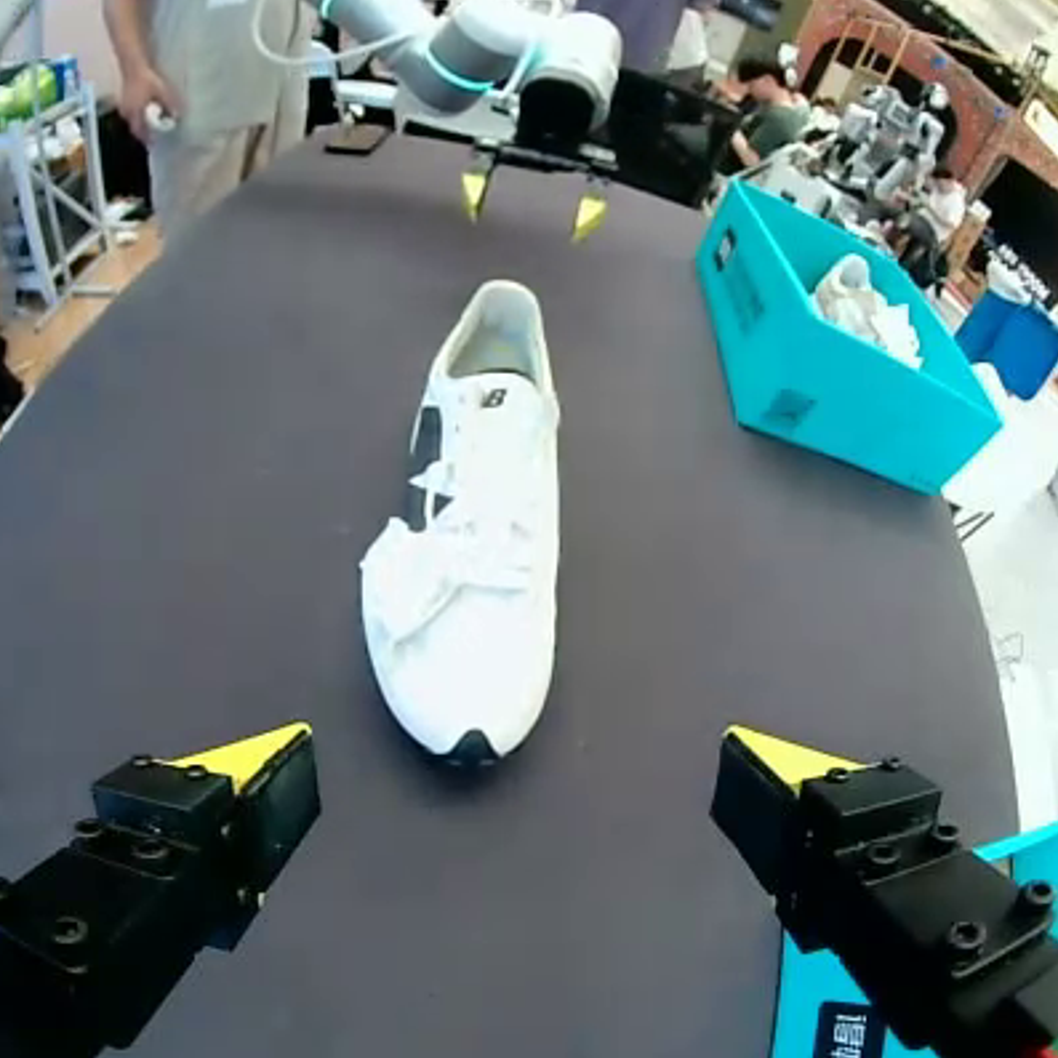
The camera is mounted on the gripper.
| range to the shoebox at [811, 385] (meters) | 0.455 |
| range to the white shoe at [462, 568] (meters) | 0.272 |
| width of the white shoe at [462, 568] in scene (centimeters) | 9.2 |
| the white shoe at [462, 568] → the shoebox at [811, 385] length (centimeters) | 38.1 |
